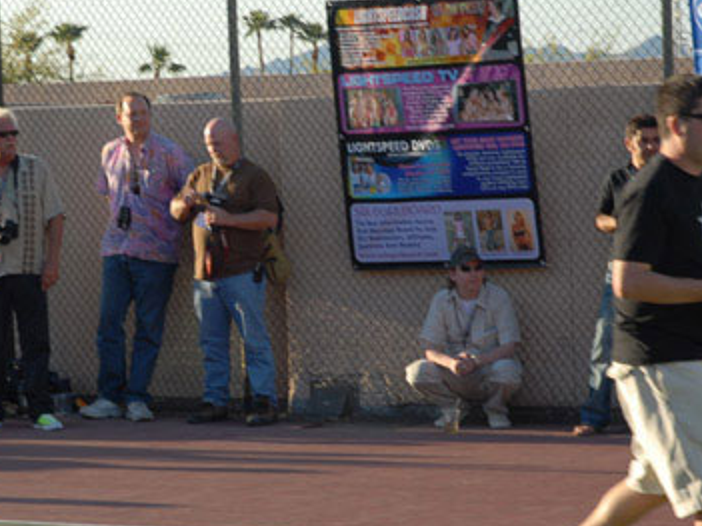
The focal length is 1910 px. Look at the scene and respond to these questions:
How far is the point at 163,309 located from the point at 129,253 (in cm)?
50

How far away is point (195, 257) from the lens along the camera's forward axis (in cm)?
1433

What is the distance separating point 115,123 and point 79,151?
1.24 ft

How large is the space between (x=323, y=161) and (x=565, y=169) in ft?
6.00

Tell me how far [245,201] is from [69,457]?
2431mm

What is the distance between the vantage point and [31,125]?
15.2 metres

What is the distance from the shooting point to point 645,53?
44.1 ft

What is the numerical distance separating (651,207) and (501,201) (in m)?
6.84

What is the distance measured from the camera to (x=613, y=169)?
13409mm

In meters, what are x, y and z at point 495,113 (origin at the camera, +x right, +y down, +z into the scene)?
(1.02, -1.07, 13.69)

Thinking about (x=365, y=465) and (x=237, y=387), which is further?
(x=237, y=387)

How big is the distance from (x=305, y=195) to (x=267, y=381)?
145 cm

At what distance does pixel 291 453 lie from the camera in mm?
12703

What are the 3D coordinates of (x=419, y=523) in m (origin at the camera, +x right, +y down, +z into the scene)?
(0.35, 1.35, 9.96)

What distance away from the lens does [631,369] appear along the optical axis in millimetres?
7025

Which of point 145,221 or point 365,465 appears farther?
point 145,221

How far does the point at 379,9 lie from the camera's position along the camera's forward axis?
1389 cm

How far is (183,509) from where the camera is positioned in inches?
415

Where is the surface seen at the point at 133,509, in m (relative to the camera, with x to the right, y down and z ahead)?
(-1.21, 1.37, 10.57)

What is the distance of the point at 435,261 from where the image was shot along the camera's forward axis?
13940 mm
